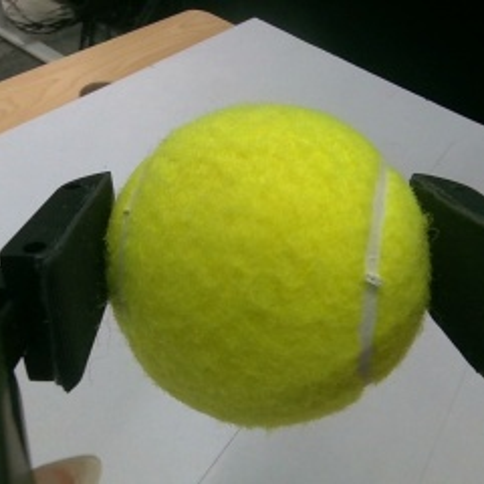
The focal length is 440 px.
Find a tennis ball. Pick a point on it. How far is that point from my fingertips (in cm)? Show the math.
Where the fingertips would meet: pixel (251, 223), depth ≈ 10.8 cm
Tennis ball: pixel (269, 269), depth ≈ 6.0 cm
Forward = object depth - fingertip depth = 6.0 - 10.8 = -4.8 cm
Right of the fingertips ≈ 0.0 cm
Down from the fingertips ≈ 0.8 cm
Total distance = sqrt(forward^2 + right^2 + down^2) = sqrt((-4.8)^2 + 0.0^2 + 0.8^2) = 4.9 cm
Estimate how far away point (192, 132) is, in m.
0.072
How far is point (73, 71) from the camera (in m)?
0.487
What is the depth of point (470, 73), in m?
0.706
